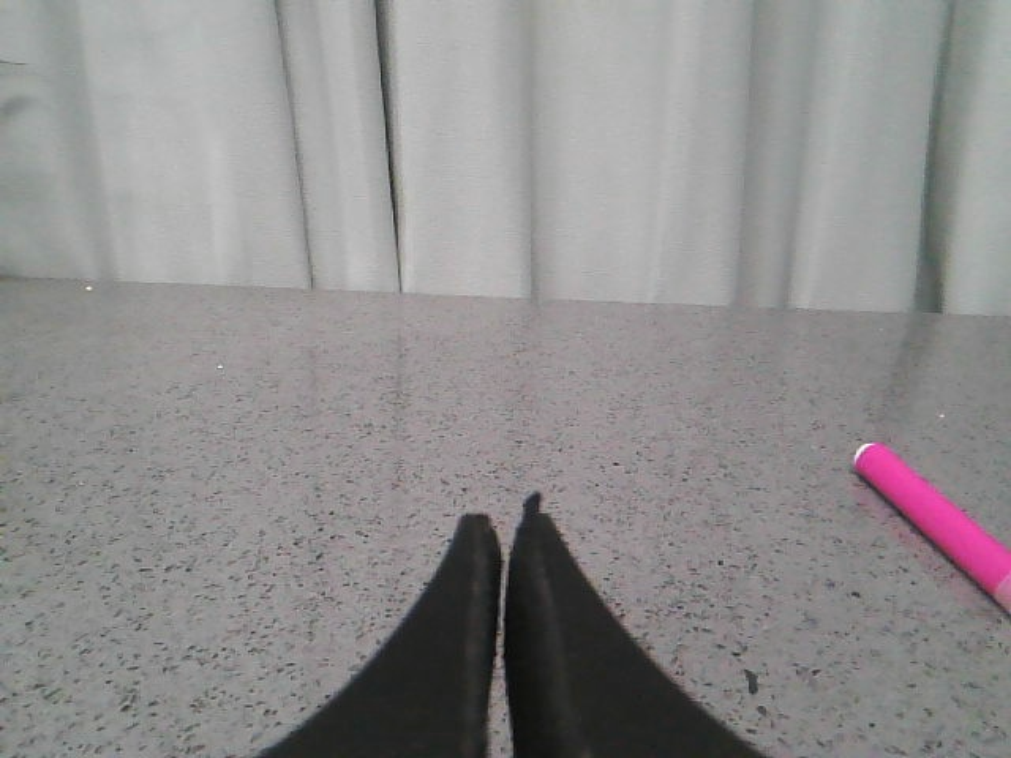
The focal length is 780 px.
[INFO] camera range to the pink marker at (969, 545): 28.5 cm
